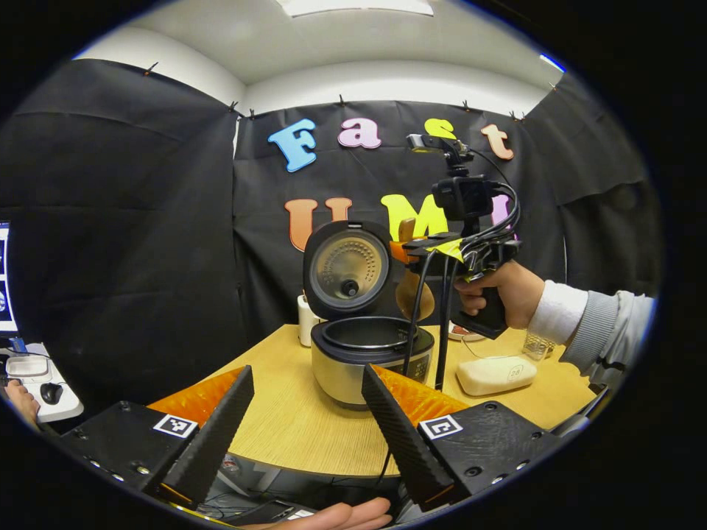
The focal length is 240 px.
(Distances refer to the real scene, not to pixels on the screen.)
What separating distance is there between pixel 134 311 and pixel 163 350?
0.711 feet

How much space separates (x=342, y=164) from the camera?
1.09m

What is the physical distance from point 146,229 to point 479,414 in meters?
0.97

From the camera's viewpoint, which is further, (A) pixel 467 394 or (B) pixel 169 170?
(B) pixel 169 170

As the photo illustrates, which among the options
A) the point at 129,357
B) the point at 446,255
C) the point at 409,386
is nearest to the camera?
the point at 409,386

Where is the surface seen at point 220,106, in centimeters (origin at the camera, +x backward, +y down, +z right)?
(-82.1, -98.2, -65.3)

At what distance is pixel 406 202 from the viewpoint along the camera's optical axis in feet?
3.64

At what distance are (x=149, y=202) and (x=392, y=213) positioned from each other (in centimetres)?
105.9

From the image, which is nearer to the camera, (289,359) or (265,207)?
(289,359)

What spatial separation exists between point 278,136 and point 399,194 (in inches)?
29.05

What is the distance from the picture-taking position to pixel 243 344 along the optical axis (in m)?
1.04

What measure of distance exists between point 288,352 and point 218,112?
1.32 m

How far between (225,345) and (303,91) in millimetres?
1814

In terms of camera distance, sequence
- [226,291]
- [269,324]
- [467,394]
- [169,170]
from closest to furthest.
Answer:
[467,394]
[169,170]
[226,291]
[269,324]

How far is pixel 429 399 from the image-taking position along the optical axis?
100mm

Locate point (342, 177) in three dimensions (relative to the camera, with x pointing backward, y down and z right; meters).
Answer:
(-1.097, -0.497, -0.041)

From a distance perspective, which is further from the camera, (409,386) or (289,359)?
(289,359)

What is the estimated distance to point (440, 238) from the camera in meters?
0.27

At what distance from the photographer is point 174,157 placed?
656mm

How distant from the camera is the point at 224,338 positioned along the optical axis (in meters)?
0.93

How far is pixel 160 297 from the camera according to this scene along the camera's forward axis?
2.100ft

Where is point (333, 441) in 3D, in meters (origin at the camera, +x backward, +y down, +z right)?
(-0.271, 0.315, -0.017)

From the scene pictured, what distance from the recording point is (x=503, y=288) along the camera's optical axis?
0.24m
